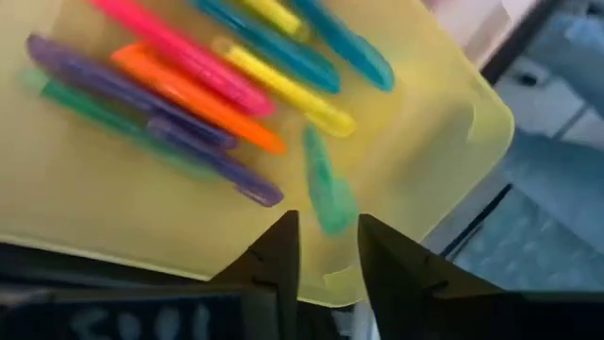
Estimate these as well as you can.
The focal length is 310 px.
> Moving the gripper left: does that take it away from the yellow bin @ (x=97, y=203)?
Nope.
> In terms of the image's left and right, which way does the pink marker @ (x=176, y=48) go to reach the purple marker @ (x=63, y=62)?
Left.
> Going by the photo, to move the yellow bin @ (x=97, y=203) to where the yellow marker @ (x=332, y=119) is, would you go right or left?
Right.
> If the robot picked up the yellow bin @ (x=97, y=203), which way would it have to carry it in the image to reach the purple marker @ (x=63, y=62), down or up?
Up.
